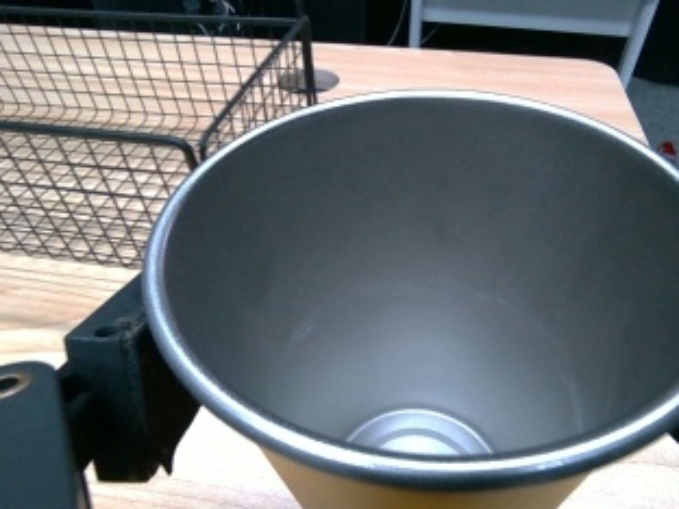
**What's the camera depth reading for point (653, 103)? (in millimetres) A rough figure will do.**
Its depth is about 1603 mm.

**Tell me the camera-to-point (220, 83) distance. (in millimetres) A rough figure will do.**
Approximately 387 mm.

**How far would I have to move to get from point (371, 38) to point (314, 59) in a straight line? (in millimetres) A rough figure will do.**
Best guess: 1590 mm.

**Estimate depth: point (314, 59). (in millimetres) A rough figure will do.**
Depth: 421 mm.

